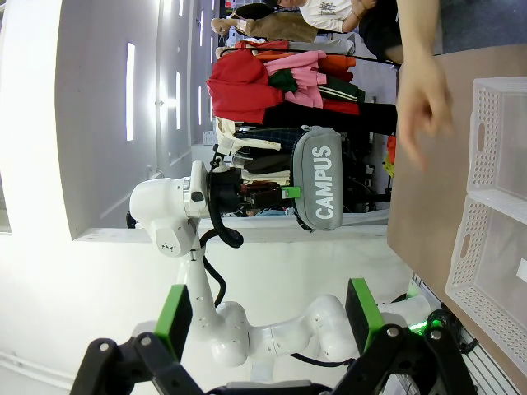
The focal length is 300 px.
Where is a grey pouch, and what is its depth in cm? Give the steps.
Position in the image: (317, 154)
Endpoints: (317, 127), (317, 229)
Apparent size = 229 - 127 = 102 px
Real size ≈ 20.7 cm
Distance from the camera = focal length · real size / apparent size = 300 · 20.7 / 102 = 60.9 cm
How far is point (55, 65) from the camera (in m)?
1.478
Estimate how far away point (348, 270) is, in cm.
200.8
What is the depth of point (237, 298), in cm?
200.4
